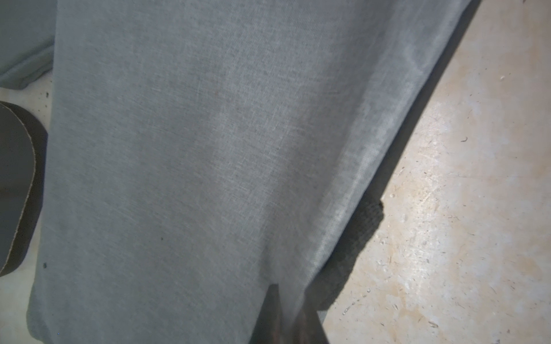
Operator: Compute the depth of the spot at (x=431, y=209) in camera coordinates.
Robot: Maybe 16.6 cm.
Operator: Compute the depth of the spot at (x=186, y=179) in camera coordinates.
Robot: Maybe 12.6 cm.
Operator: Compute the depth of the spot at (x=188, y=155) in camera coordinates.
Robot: Maybe 12.3 cm.
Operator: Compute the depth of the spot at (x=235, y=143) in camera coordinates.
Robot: Maybe 11.1 cm.
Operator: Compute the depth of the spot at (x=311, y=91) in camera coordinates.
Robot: Maybe 9.9 cm.
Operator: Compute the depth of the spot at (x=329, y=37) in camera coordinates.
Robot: Maybe 9.5 cm.
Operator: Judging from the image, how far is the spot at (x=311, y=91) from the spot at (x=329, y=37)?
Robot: 2.5 cm or so.
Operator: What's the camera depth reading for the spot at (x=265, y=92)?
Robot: Depth: 10.5 cm.
